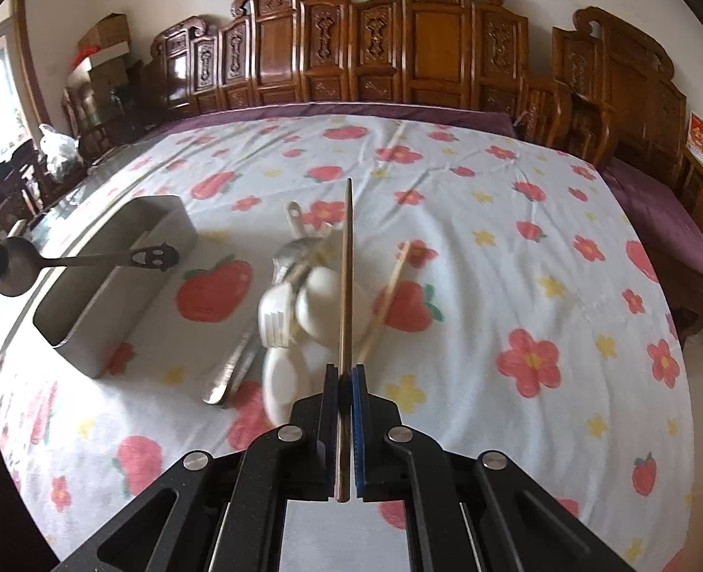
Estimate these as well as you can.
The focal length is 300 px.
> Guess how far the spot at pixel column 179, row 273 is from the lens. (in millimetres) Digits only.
275
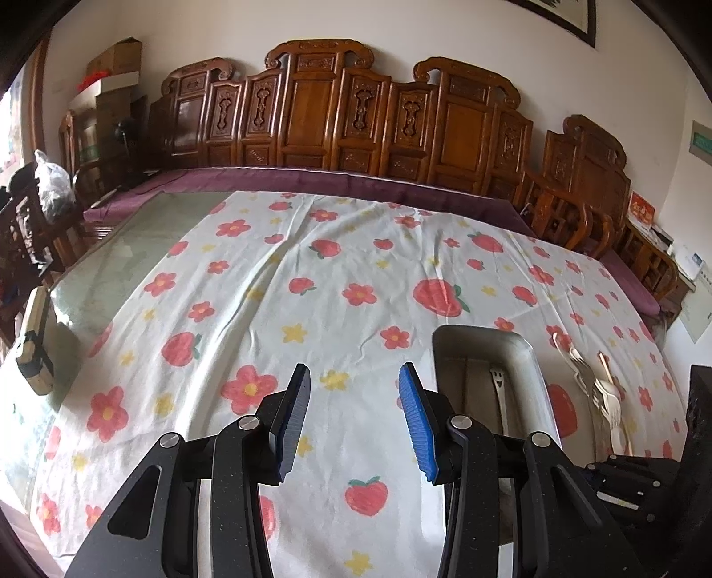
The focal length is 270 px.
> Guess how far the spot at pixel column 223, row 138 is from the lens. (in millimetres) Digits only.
1082
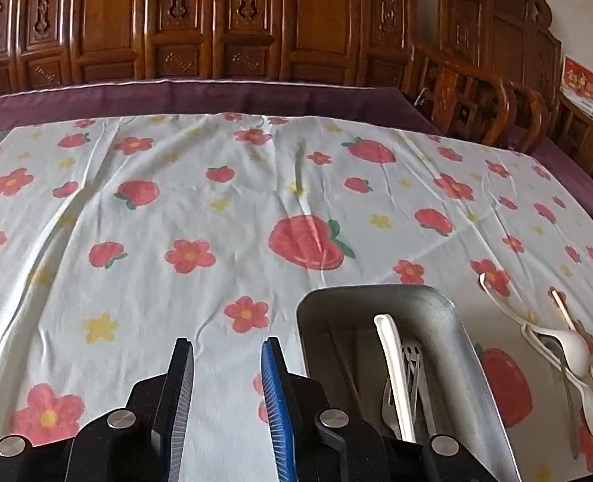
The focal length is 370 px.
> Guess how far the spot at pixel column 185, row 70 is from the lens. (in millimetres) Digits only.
1062
